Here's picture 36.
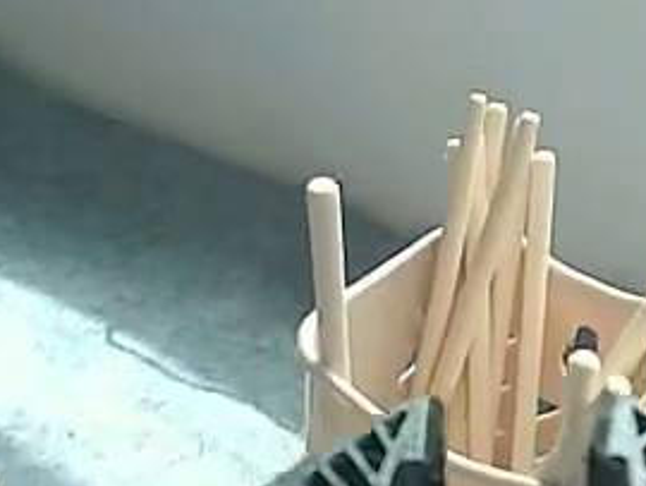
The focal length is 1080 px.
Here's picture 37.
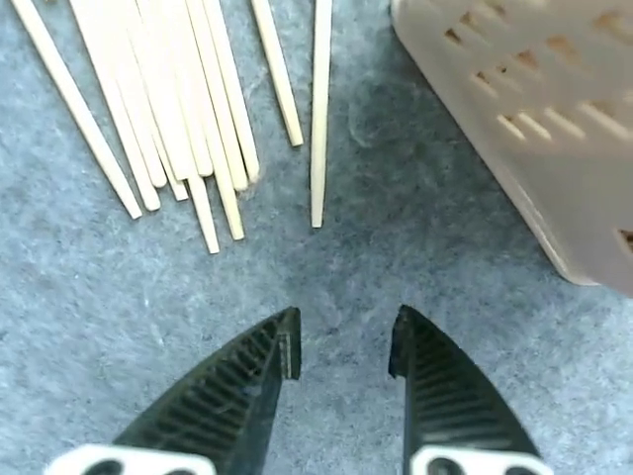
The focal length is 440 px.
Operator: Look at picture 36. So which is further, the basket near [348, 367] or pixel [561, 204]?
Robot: pixel [561, 204]
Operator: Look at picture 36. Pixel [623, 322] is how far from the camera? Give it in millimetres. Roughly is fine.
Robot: 247
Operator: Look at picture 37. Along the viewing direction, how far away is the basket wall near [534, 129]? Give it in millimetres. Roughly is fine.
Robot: 127
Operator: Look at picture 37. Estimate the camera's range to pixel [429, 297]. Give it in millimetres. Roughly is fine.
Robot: 183
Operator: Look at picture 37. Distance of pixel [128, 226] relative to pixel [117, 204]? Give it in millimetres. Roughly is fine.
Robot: 9
